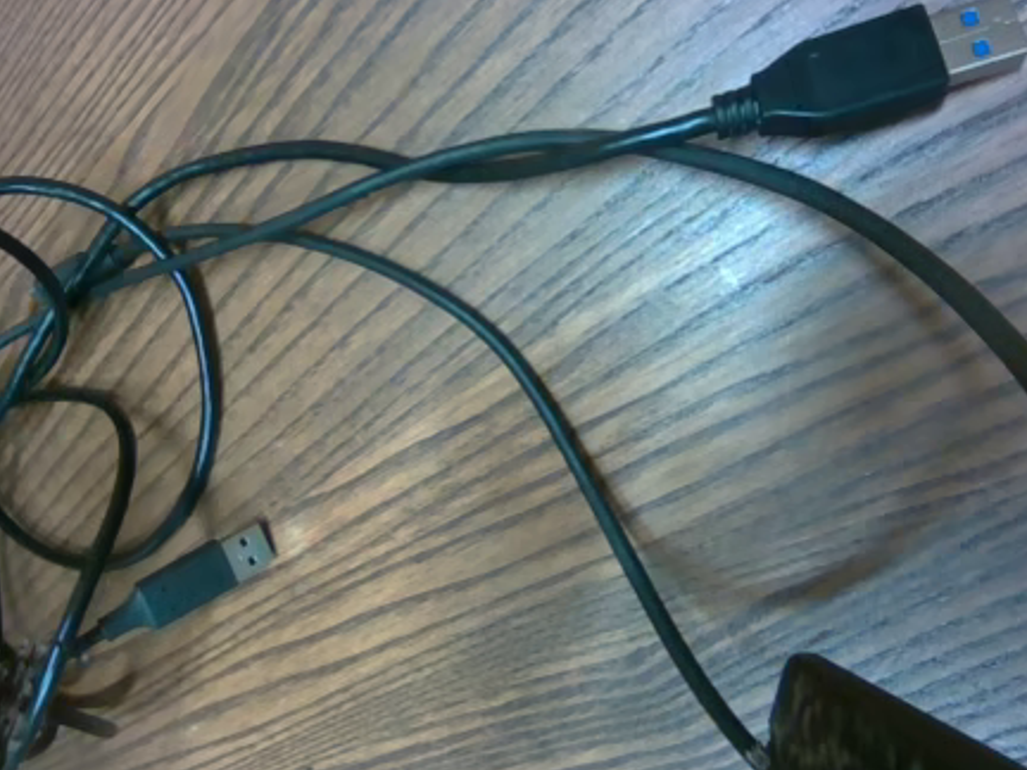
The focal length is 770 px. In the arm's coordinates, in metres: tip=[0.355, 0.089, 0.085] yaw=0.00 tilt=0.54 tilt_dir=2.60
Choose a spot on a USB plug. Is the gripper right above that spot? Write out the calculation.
USB plug: pixel (876, 70)
Going straight down, the gripper lands at: (588, 506)
Gap right in the picture ≈ 0.048 m
Gap up in the picture ≈ 0.087 m
Picture right, in the arm's axes = (cos(yaw), sin(yaw)) = (cos(0.00), sin(0.00)) = (1.000, 0.000)
Picture up, in the arm's axes = (-sin(yaw), cos(yaw)) = (0.000, 1.000)
Move = gap right * picture right + gap up * picture up = 0.048 * (1.000, 0.000) + 0.087 * (0.000, 1.000) = (0.048, 0.087) m
New position = tip + move = (0.355, 0.089) + (0.048, 0.087) = (0.403, 0.176) m
Distance to move = sqrt(0.048^2 + 0.087^2) = 0.099 m
Lined up (within 0.02 m)? 0.099 >= 0.02, so no
